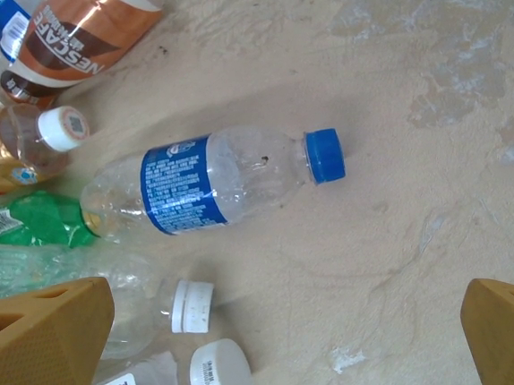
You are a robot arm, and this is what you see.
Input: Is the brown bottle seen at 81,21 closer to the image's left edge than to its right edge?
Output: Yes.
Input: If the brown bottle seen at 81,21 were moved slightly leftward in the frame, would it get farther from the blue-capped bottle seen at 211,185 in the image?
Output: Yes.
